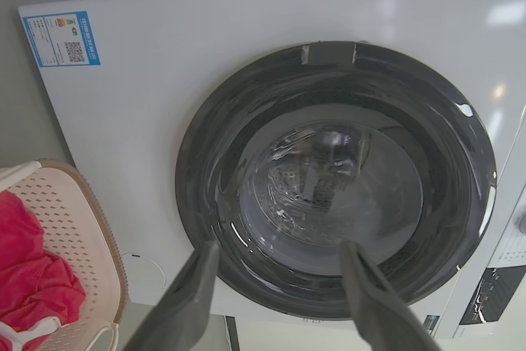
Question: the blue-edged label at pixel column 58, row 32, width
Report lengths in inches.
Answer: 2.7

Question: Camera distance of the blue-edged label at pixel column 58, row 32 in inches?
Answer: 16.4

